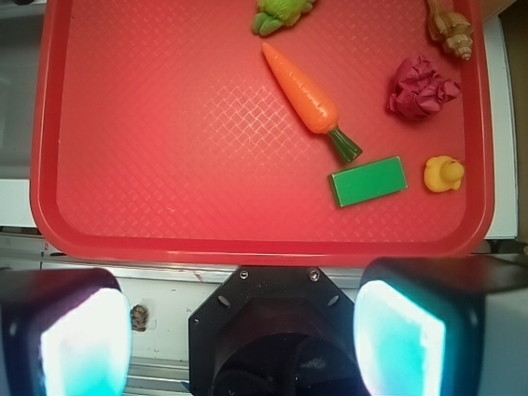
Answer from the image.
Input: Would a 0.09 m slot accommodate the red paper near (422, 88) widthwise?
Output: yep
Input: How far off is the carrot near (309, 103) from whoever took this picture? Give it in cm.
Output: That's 25.5 cm.
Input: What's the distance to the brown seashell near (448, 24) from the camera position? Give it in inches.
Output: The brown seashell near (448, 24) sits about 10.0 in away.
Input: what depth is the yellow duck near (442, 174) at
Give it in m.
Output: Roughly 0.254 m.
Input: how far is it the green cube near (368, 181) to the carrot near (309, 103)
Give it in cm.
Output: About 8.3 cm.
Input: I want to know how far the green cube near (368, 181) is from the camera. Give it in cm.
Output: Around 25.8 cm.
